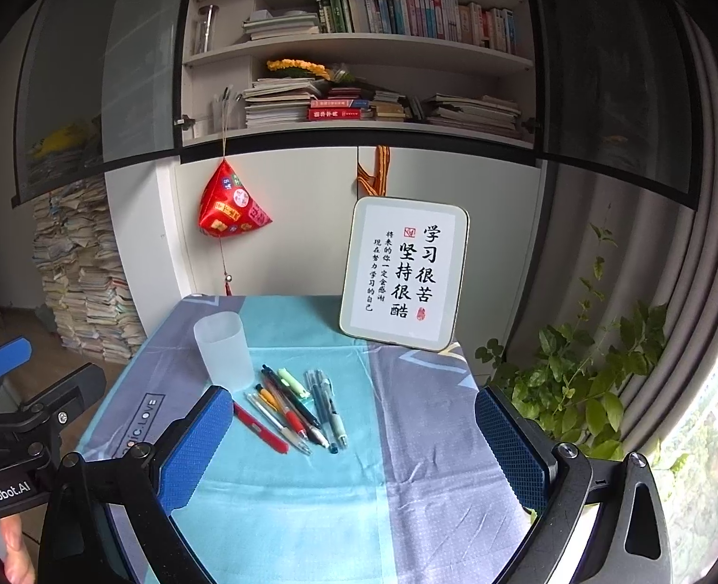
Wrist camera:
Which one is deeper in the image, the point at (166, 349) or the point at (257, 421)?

My answer is the point at (166, 349).

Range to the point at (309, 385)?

The point at (309, 385) sits about 0.40 meters away.

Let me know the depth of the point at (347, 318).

Looks like 0.50 meters.

